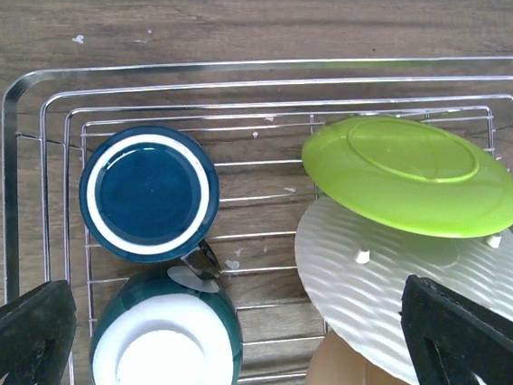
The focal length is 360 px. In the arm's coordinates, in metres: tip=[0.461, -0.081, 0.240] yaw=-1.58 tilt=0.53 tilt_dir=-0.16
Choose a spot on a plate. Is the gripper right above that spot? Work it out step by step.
Plate: pixel (411, 176)
Going straight down, the gripper lands at: (215, 232)
Gap right in the picture ≈ 0.125 m
Gap up in the picture ≈ 0.042 m
Picture right, in the arm's axes = (cos(yaw), sin(yaw)) = (cos(-1.58), sin(-1.58)) = (-0.009, -1.000)
Picture up, in the arm's axes = (-sin(yaw), cos(yaw)) = (1.000, -0.009)
Move = gap right × picture right + gap up × picture up = 0.125 × (-0.009, -1.000) + 0.042 × (1.000, -0.009) = (0.041, -0.125) m
Target = tip + move = (0.461, -0.081) + (0.041, -0.125) = (0.502, -0.206) m
Distance to move = √(0.041² + (-0.125)²) = 0.132 m
Lined up (within 0.02 m)? 0.132 ≥ 0.02, so no
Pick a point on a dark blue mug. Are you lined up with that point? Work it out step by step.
Dark blue mug: pixel (151, 190)
Going straight down, the gripper lands at: (215, 232)
Gap right in the picture ≈ -0.040 m
Gap up in the picture ≈ 0.034 m
Picture right, in the arm's axes = (cos(yaw), sin(yaw)) = (cos(-1.58), sin(-1.58)) = (-0.009, -1.000)
Picture up, in the arm's axes = (-sin(yaw), cos(yaw)) = (1.000, -0.009)
Move = gap right × picture right + gap up × picture up = -0.040 × (-0.009, -1.000) + 0.034 × (1.000, -0.009) = (0.034, 0.040) m
Target = tip + move = (0.461, -0.081) + (0.034, 0.040) = (0.495, -0.041) m
Distance to move = √(0.034² + 0.040²) = 0.052 m
Lined up (within 0.02 m)? 0.052 ≥ 0.02, so no
